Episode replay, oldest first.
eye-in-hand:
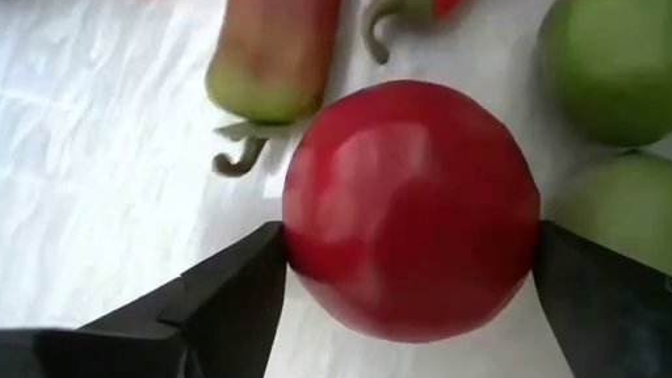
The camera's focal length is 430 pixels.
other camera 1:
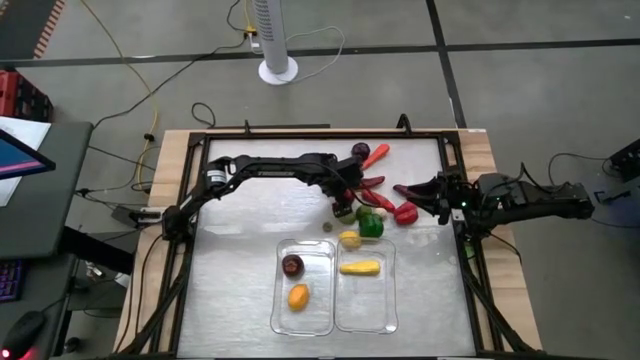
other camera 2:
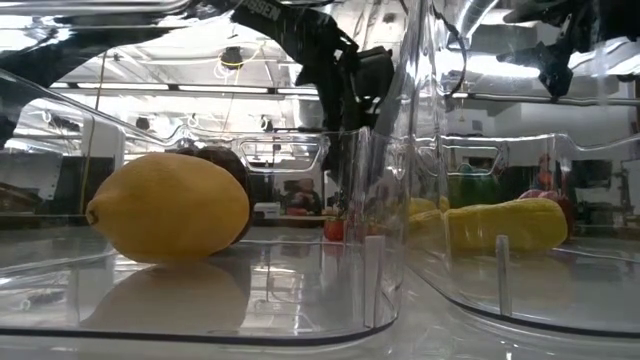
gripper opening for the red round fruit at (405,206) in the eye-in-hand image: 60 mm
